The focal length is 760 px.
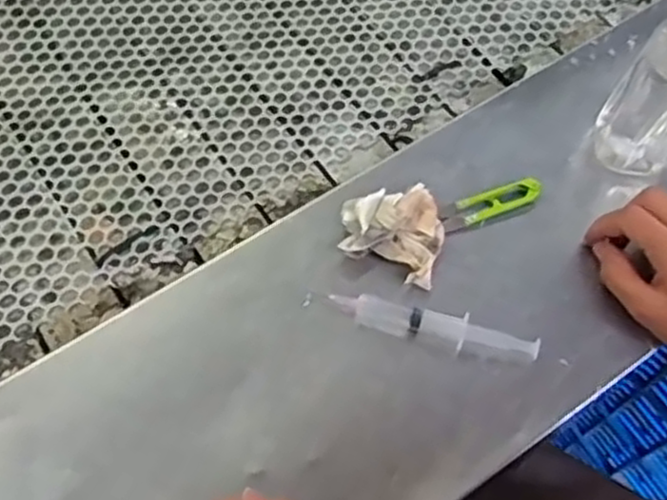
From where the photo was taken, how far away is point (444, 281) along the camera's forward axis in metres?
0.564

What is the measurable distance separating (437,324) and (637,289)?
0.474ft

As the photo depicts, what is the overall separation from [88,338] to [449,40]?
42.6cm

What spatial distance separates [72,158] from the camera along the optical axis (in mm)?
652

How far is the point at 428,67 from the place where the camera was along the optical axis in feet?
2.308

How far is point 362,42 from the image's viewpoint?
28.04 inches

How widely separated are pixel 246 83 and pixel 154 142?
101mm

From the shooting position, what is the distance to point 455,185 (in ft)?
1.962

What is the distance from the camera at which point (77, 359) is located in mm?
522

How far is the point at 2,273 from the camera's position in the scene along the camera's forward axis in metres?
0.598

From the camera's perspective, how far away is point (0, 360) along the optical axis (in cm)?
56.4

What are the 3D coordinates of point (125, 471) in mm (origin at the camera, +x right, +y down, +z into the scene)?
(-137, 145, 498)

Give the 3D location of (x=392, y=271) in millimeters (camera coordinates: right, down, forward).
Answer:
(45, 16, 569)

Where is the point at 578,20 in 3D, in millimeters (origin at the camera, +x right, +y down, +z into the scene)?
(238, -222, 729)

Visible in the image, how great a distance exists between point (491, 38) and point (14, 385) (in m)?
0.510

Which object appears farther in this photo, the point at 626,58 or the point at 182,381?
the point at 626,58

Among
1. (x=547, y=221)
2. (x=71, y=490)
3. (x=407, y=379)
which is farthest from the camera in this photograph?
(x=547, y=221)

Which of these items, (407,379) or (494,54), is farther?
(494,54)

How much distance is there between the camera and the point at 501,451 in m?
0.516

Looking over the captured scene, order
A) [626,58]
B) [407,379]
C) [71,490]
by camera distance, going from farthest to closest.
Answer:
[626,58] → [407,379] → [71,490]

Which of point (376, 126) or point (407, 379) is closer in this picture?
point (407, 379)

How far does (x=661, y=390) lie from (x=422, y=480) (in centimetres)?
39.5

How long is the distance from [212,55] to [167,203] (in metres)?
0.164
